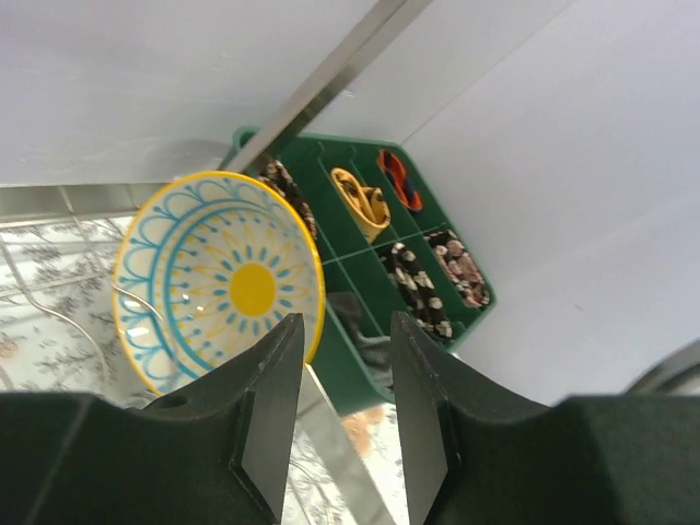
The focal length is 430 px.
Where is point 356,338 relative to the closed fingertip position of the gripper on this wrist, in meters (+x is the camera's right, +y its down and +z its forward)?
(0.005, 0.031, 0.155)

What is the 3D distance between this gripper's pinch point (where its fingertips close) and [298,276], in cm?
9.5

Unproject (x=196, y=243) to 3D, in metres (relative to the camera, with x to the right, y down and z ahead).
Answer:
(-0.090, -0.014, 0.250)

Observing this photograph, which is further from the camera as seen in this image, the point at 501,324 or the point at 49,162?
the point at 501,324

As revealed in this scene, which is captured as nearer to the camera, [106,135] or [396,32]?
[396,32]

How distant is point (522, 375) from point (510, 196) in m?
0.233

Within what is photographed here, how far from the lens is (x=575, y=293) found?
0.513 meters

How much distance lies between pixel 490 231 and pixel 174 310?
422 mm

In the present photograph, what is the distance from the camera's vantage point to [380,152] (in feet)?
1.673

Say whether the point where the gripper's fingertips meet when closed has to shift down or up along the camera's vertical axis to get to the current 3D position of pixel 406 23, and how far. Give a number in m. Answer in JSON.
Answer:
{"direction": "up", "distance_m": 0.135}

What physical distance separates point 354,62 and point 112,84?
6.27 inches

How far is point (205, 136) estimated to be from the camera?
0.362m

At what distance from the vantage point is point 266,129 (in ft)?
0.804

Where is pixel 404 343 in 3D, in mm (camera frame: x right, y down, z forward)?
(14, 20, 112)

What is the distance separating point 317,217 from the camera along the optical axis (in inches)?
16.55

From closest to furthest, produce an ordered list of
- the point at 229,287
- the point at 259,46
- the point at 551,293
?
the point at 229,287 < the point at 259,46 < the point at 551,293

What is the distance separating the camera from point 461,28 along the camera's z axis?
422 millimetres

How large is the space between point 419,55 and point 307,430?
37.1cm

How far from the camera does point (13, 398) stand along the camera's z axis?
0.034m

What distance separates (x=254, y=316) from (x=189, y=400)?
18.2 cm

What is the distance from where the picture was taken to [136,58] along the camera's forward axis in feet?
0.849

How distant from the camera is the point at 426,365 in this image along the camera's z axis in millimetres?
94

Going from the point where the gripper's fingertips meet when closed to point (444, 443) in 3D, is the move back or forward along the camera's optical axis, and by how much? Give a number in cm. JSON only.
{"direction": "back", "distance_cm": 8.6}

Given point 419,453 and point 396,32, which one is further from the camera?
point 396,32

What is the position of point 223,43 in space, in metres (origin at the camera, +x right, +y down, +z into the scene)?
(-0.086, -0.152, 0.289)

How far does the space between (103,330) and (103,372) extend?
0.026 metres

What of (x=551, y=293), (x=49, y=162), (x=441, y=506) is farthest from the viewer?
(x=551, y=293)
